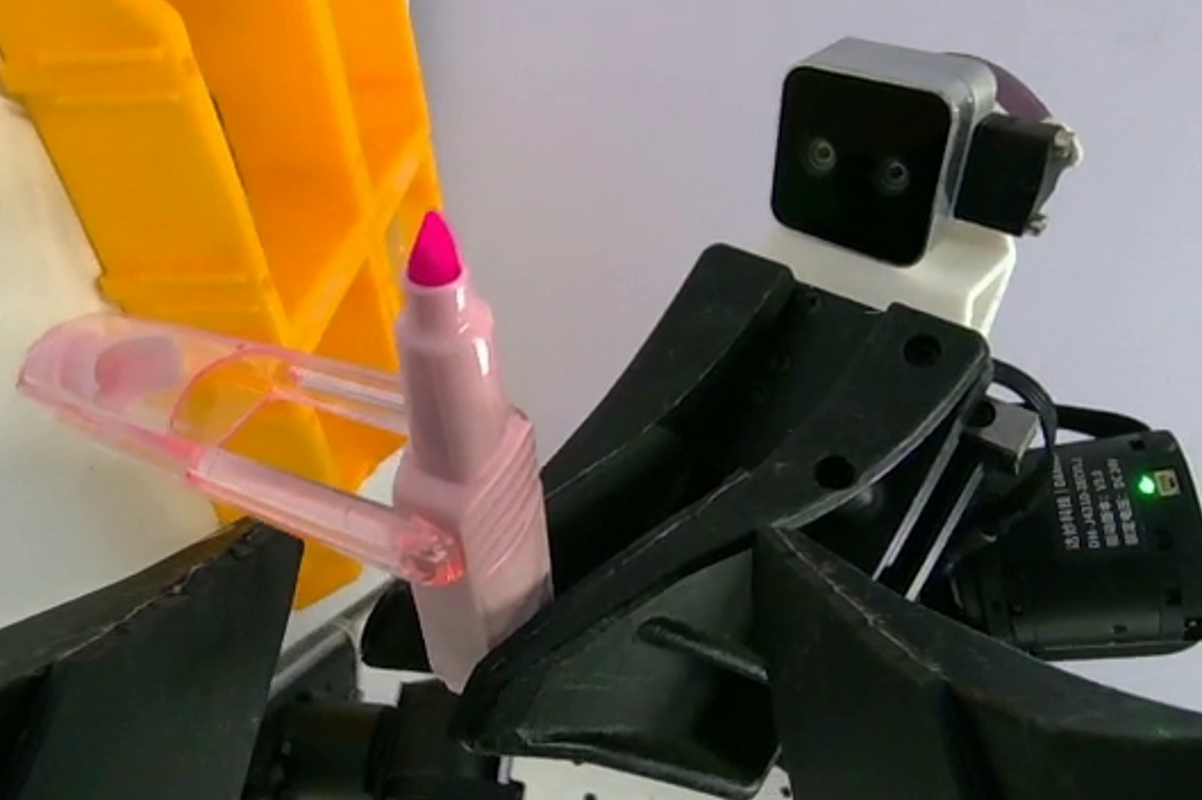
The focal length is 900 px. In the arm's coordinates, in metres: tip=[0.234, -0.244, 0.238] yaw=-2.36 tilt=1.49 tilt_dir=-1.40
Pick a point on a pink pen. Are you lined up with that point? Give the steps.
Pink pen: pixel (466, 480)
Spot straight below the gripper: (518, 537)
Gap right in the picture ≈ -0.033 m
Gap up in the picture ≈ 0.008 m
Picture right, in the arm's axes = (cos(yaw), sin(yaw)) = (cos(-2.36), sin(-2.36)) = (-0.710, -0.704)
Picture up, in the arm's axes = (-sin(yaw), cos(yaw)) = (0.704, -0.710)
Move = gap right · picture right + gap up · picture up = -0.033 · (-0.710, -0.704) + 0.008 · (0.704, -0.710) = (0.029, 0.018) m
Goal = tip + move = (0.234, -0.244) + (0.029, 0.018) = (0.263, -0.226) m
Length of the move = √(0.029² + 0.018²) = 0.034 m
Lined up (within 0.02 m)? 0.034 ≥ 0.02, so no
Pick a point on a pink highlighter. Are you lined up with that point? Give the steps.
Pink highlighter: pixel (491, 587)
Spot straight below the gripper: (518, 537)
Gap right in the picture ≈ -0.025 m
Gap up in the picture ≈ -0.006 m
Picture right, in the arm's axes = (cos(yaw), sin(yaw)) = (cos(-2.36), sin(-2.36)) = (-0.710, -0.704)
Picture up, in the arm's axes = (-sin(yaw), cos(yaw)) = (0.704, -0.710)
Move = gap right · picture right + gap up · picture up = -0.025 · (-0.710, -0.704) + (-0.006) · (0.704, -0.710) = (0.014, 0.022) m
Goal = tip + move = (0.234, -0.244) + (0.014, 0.022) = (0.248, -0.222) m
Length of the move = √(0.014² + 0.022²) = 0.026 m
Lined up (within 0.02 m)? 0.026 ≥ 0.02, so no
